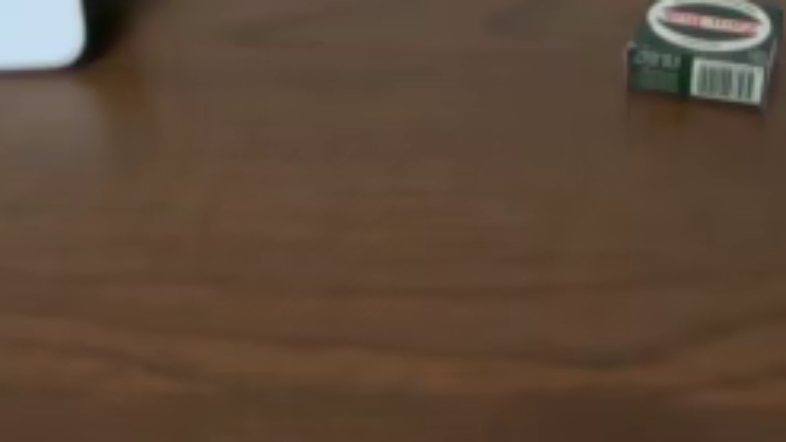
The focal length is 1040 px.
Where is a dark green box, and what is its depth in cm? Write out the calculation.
Position in the image: (704, 46)
Edges: (636, 36), (774, 56)
Apparent span = √((774 - 636)² + (56 - 36)²) = 139 px
Real span ≈ 6.0 cm
Depth = focal length · real span / apparent span = 1040 · 6.0 / 139 = 44.9 cm
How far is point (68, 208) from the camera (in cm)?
41.1
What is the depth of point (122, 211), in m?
0.407
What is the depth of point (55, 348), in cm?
34.5
